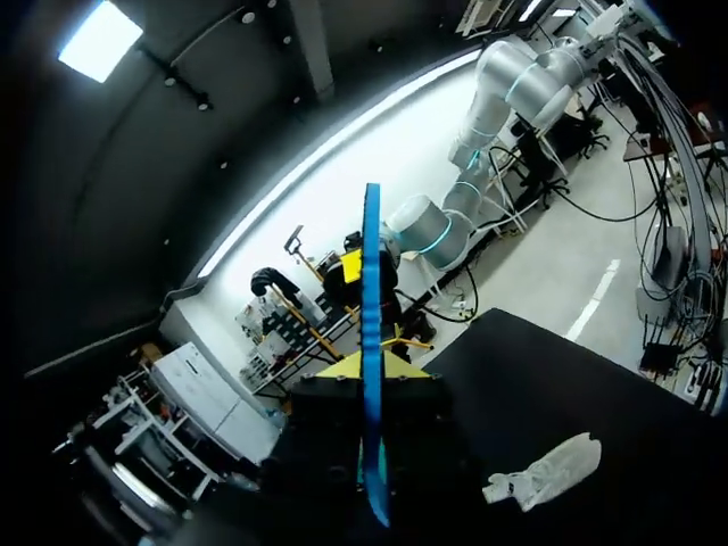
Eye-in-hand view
Depth estimate for the surface at (529, 325), please. Answer in m. A rough figure will do. Format: JSON Answer: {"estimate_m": 0.5}
I want to know how far the surface at (544, 150) is from the camera. Answer in m. A rough figure will do. Format: JSON Answer: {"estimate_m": 2.6}
Estimate the distance between the camera and the surface at (196, 353). Answer in m. A rough figure will do. Format: JSON Answer: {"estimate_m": 2.6}
Is the distance from the camera to the surface at (408, 179) greater than the distance to the surface at (288, 166)? Format: JSON Answer: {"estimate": true}
Camera distance of the surface at (174, 220)? Answer in m. A rough figure will do. Format: JSON Answer: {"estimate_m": 2.6}
How far does the surface at (457, 280) lie from the point of view of this shot? Answer in m. A rough figure will do. Format: JSON Answer: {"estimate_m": 3.2}
How far is the surface at (288, 166) located from the surface at (544, 150)? Answer in m. A rough figure will do. Format: JSON Answer: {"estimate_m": 3.7}
